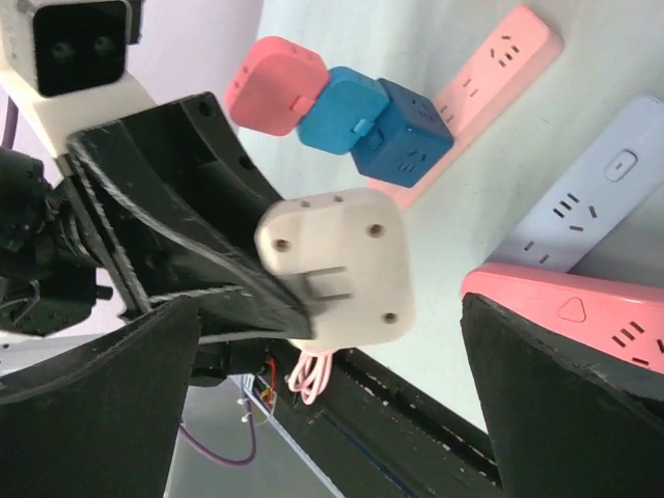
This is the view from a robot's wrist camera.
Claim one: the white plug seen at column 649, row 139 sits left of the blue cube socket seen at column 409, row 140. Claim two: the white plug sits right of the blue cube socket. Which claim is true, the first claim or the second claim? The second claim.
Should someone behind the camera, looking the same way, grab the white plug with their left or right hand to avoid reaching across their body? Right.
